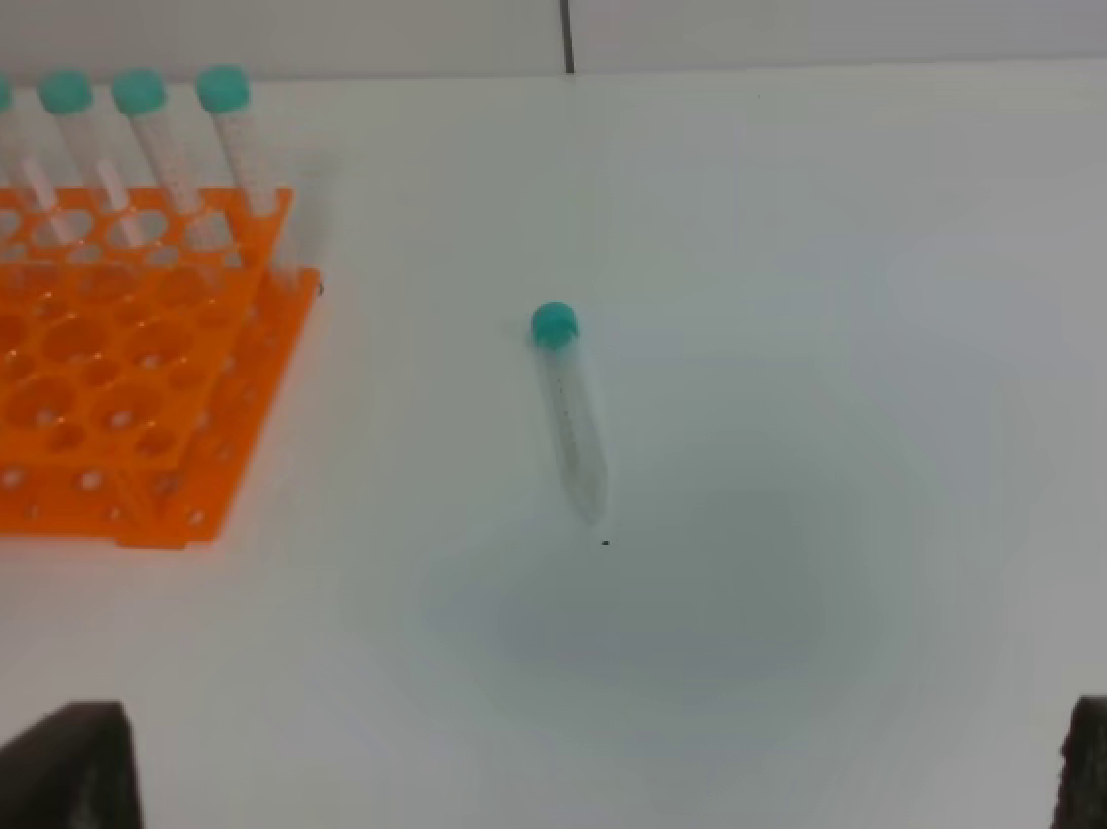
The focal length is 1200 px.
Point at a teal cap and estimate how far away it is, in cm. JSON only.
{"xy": [221, 83], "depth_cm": 51.1}
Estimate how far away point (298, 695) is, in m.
0.438
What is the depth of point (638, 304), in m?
0.571
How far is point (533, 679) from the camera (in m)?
0.438
